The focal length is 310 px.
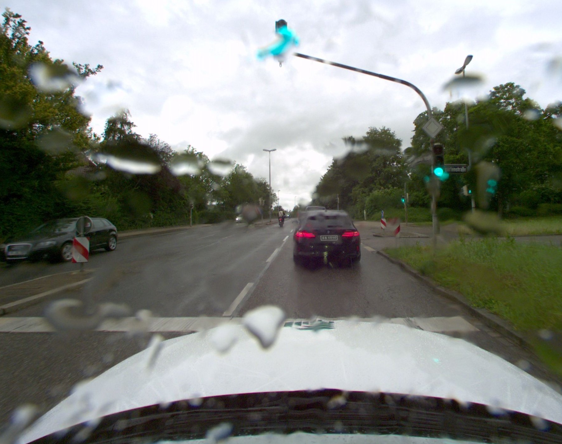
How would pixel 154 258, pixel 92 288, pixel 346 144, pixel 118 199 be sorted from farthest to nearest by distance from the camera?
pixel 346 144 → pixel 118 199 → pixel 154 258 → pixel 92 288

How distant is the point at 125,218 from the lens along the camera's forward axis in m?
24.8

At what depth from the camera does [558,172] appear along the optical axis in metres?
38.6

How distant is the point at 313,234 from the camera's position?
7.68m

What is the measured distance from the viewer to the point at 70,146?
17.9 m

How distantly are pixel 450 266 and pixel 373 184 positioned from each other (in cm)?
4105

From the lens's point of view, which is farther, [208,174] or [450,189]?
[208,174]

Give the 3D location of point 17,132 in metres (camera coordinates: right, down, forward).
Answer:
(-13.89, -4.74, 17.15)

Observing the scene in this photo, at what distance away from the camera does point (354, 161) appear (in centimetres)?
5117

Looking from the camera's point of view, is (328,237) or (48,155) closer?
(328,237)

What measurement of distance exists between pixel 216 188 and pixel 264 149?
23454mm

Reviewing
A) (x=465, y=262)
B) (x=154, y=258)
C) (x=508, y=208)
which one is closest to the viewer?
(x=465, y=262)

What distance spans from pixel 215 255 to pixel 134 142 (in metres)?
21.9

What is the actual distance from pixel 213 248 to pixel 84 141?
11.0 metres

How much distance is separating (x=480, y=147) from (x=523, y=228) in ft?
51.6

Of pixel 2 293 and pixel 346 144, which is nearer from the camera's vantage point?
pixel 2 293

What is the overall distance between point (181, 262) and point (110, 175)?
20.0 m

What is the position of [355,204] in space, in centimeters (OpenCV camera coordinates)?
(1281, -296, 5110)

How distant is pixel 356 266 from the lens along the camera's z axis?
764 centimetres

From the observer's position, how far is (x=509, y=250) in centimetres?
623

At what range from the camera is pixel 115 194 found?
2578 cm

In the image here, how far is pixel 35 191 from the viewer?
18279 mm

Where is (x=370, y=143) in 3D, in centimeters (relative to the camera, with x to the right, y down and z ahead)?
(1443, -1247, 4721)
